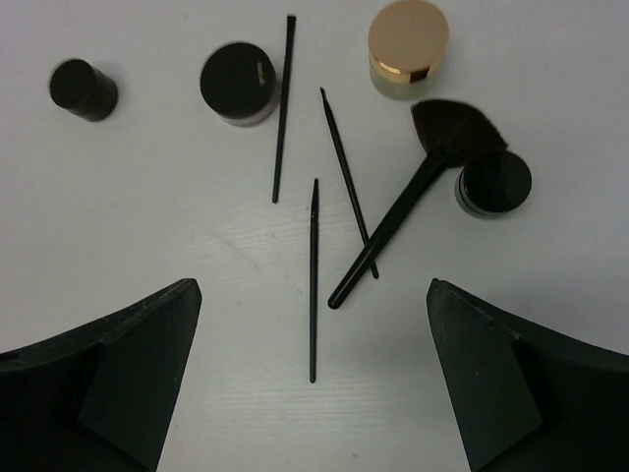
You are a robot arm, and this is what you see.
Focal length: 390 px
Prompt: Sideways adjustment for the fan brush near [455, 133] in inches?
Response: 4in to the right.

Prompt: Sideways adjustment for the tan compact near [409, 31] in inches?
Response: 3in to the right.

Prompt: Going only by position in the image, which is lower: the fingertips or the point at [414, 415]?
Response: The point at [414, 415].

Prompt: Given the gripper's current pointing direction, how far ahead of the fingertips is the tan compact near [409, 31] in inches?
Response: 8in.

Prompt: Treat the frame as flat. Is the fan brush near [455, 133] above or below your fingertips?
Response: Above.

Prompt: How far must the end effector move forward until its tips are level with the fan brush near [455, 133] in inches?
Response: 7in.

